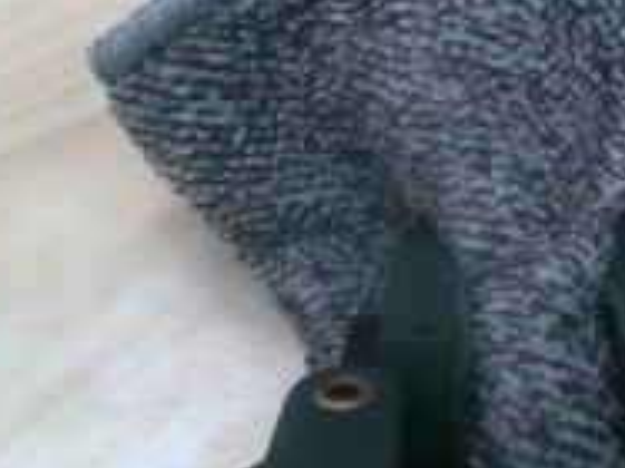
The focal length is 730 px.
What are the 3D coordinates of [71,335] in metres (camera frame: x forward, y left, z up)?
(0.128, 0.038, -0.017)

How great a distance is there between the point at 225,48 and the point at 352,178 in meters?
0.020

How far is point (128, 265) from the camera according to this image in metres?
0.131

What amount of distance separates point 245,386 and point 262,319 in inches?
0.44

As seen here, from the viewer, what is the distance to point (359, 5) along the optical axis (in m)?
0.076

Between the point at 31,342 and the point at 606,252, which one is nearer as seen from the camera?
the point at 606,252

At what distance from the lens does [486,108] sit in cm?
7.6

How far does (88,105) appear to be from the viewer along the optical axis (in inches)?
5.59

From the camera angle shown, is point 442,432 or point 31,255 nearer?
point 442,432

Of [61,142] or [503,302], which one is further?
[61,142]

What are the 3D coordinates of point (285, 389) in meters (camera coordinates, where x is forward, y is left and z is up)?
(0.121, 0.004, -0.025)

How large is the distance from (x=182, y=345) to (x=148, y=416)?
0.012 metres

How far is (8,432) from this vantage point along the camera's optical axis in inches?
4.85

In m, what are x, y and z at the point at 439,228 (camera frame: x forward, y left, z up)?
(0.081, -0.014, 0.001)

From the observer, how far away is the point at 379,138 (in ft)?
0.264

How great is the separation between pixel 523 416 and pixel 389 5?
0.145 ft

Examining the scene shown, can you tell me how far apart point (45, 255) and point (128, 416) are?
0.032 metres

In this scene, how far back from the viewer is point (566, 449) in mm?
67

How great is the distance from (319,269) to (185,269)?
0.044m

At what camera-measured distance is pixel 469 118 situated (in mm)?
76

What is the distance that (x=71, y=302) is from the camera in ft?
0.425
